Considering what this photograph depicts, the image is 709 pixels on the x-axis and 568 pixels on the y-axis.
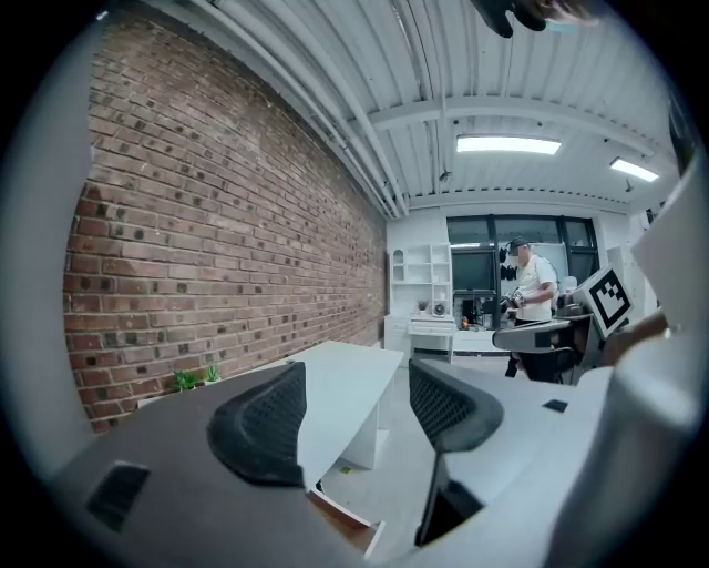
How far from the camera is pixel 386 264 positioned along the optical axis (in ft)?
9.558

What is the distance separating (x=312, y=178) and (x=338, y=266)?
2.511ft

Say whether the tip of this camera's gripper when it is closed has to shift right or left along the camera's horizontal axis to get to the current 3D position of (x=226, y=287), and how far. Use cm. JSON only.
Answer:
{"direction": "left", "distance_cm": 56.9}

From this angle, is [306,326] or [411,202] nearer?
[306,326]

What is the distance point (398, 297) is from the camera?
272.5 cm

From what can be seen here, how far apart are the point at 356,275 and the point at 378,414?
4.364 feet

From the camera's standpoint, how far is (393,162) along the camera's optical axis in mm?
1924

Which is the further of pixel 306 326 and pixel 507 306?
pixel 507 306

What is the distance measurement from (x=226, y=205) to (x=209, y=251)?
222 mm

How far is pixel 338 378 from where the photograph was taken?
68.8cm

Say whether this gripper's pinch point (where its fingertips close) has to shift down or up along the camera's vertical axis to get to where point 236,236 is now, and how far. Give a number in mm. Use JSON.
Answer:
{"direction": "up", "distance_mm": 269}

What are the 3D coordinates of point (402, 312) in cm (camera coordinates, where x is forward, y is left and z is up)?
(264.4, -76.7, -46.7)

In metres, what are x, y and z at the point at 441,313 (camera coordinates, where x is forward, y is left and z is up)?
(2.206, -1.221, -0.424)

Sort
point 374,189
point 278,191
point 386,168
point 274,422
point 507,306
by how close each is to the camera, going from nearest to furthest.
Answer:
point 274,422 < point 278,191 < point 386,168 < point 374,189 < point 507,306

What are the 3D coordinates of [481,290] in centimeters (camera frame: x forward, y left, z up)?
(261.3, -227.9, -11.7)

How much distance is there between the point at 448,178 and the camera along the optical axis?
1.654 metres

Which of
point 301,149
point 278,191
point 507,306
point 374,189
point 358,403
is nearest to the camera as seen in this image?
point 358,403

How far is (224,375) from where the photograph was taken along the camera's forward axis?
56.8 cm

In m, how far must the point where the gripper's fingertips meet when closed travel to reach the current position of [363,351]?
1.018

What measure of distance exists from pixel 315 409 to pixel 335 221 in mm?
1369

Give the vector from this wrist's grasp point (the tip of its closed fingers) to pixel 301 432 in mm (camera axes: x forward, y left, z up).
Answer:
(253, 158, -361)

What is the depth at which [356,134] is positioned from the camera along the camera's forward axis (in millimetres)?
1177

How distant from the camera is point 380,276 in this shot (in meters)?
2.624

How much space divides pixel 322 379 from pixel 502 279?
131.07 inches

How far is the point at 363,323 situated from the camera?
6.516ft

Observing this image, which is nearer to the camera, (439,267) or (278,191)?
(278,191)

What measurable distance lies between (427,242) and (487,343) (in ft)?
6.694
